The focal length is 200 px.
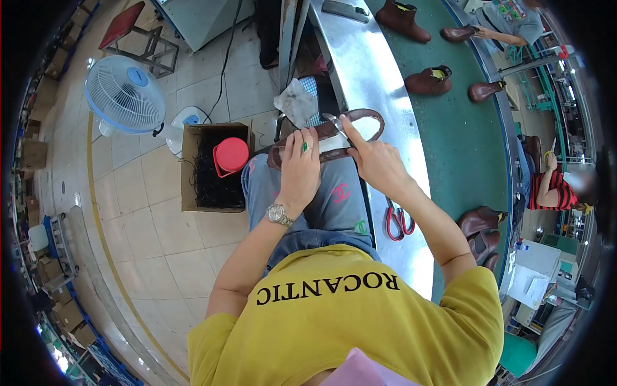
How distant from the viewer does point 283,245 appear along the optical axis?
48.3 cm

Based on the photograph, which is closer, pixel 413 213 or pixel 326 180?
pixel 413 213

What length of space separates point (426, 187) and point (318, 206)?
356 millimetres

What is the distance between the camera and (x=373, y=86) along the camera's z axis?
1.659ft

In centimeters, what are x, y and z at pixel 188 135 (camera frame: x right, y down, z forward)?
(-61.2, -30.1, 82.8)

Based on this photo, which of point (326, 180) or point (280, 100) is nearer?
point (326, 180)

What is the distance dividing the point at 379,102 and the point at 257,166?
0.40m

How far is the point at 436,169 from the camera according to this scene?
0.59 metres

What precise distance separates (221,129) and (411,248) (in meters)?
0.98

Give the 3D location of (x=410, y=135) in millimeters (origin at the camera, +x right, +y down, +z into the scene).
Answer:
(313, -184, 533)

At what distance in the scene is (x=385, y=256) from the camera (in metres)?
0.55

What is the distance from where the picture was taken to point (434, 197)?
22.95 inches

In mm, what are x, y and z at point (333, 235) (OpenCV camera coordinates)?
(58, 97, 472)

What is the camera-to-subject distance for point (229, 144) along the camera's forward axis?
74.2 cm

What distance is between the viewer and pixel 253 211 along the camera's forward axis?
1.691 feet

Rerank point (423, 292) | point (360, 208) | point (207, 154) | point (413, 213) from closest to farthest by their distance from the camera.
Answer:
1. point (413, 213)
2. point (360, 208)
3. point (423, 292)
4. point (207, 154)

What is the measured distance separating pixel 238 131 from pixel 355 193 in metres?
0.70

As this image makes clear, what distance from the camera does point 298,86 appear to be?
2.419ft

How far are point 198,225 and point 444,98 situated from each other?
1.55 m

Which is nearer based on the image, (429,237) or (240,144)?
(429,237)

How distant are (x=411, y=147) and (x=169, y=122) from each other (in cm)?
141.1

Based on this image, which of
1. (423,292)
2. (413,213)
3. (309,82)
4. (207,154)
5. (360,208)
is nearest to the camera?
(413,213)

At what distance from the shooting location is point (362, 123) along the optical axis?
15.17 inches
